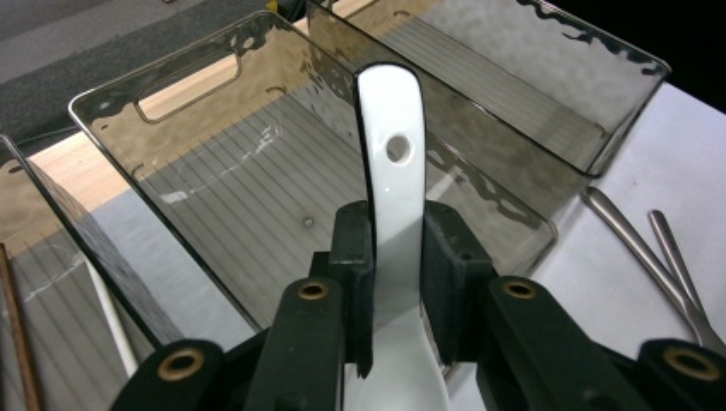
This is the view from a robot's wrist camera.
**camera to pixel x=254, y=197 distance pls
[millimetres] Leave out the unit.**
284

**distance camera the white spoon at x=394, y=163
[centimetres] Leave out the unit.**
8.2

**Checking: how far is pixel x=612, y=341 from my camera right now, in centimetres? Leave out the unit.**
25.5

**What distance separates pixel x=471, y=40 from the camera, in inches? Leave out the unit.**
15.4

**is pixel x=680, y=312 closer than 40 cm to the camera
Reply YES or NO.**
YES

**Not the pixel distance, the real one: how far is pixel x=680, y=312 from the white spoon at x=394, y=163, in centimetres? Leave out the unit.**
30.1

